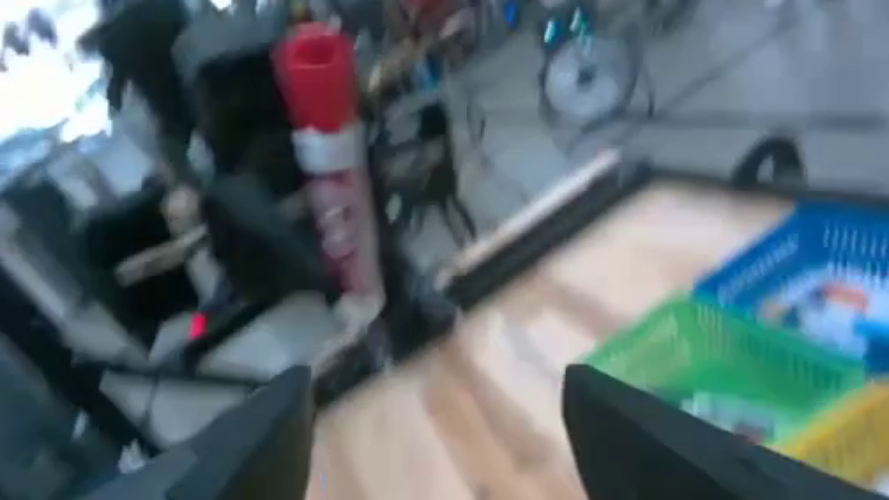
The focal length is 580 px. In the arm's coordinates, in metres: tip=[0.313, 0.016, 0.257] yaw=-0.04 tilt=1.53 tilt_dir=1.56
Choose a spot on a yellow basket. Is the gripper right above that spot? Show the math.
Yellow basket: pixel (879, 433)
Spot straight below the gripper: below the picture
Gap right in the picture ≈ 0.148 m
Gap up in the picture ≈ 0.146 m
Picture right, in the arm's axes = (cos(yaw), sin(yaw)) = (cos(-0.04), sin(-0.04)) = (0.999, -0.040)
Picture up, in the arm's axes = (-sin(yaw), cos(yaw)) = (0.040, 0.999)
Move = gap right × picture right + gap up × picture up = 0.148 × (0.999, -0.040) + 0.146 × (0.040, 0.999) = (0.154, 0.140) m
New position = tip + move = (0.313, 0.016) + (0.154, 0.140) = (0.467, 0.156) m
Distance to move = √(0.154² + 0.140²) = 0.208 m
Lined up (within 0.02 m)? 0.208 ≥ 0.02, so no
